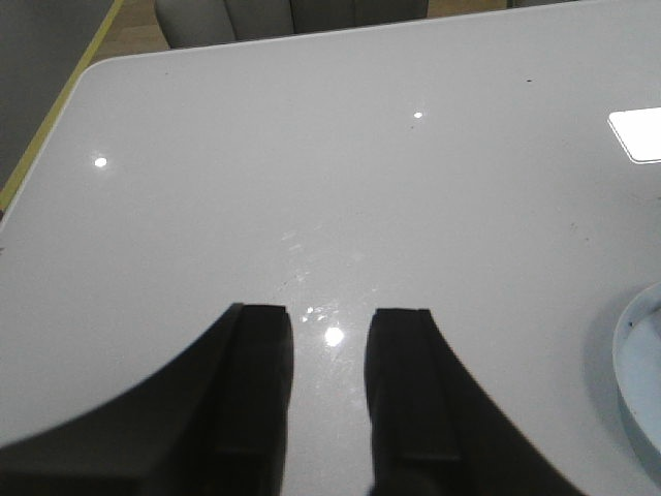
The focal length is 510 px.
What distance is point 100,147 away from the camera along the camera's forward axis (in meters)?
0.641

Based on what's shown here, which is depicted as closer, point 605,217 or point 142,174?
point 605,217

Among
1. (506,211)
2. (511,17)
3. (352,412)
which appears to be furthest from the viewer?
(511,17)

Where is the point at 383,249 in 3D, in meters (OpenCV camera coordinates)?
(0.050, 0.023, 0.483)

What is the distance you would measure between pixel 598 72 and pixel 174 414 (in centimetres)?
68.8

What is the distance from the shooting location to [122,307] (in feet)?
1.554

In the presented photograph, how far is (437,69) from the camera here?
0.670m

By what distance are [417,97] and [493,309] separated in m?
0.311

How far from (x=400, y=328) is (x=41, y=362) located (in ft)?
1.439

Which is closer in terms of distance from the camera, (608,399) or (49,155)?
(608,399)

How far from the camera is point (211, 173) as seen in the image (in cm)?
58.6

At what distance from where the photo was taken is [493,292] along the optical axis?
1.440 feet

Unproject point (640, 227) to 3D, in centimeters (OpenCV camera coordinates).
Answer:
(28.2, 0.3, 46.5)

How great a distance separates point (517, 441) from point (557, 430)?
334 millimetres

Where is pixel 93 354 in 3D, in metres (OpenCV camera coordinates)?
(-0.207, 0.113, 0.443)

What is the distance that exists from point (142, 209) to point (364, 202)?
0.244 m

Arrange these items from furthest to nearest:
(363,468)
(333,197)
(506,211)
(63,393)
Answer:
(333,197), (506,211), (63,393), (363,468)

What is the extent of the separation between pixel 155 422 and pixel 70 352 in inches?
17.18

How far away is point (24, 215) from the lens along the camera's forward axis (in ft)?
1.880

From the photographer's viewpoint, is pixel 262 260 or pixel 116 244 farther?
pixel 116 244

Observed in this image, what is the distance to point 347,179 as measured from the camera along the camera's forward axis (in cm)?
55.4

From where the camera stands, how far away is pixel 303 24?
40.46 inches

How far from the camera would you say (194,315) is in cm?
45.8
